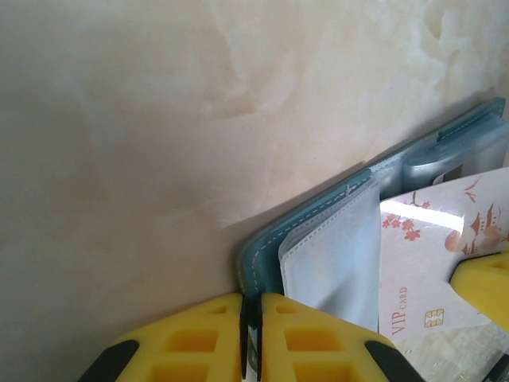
Question: Sweeping across the image from its left edge, which of the card at x=421, y=263 or the open wallet at x=330, y=255 would the gripper draw level with first?
Answer: the open wallet

Question: Could the gripper sweep through the whole right half of the photo and hit the card at x=421, y=263?
Answer: yes

